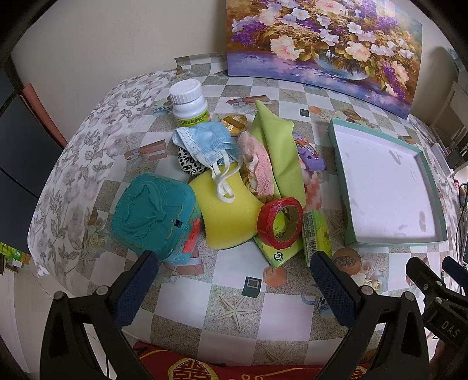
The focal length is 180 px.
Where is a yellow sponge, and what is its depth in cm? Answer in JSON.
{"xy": [230, 223], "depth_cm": 18.8}
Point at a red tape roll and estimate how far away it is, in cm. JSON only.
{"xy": [267, 215], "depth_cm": 16.9}
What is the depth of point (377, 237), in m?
0.205
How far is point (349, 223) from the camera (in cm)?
19.6
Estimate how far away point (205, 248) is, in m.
0.224
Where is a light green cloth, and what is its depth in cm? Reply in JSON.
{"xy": [273, 131], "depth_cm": 21.5}
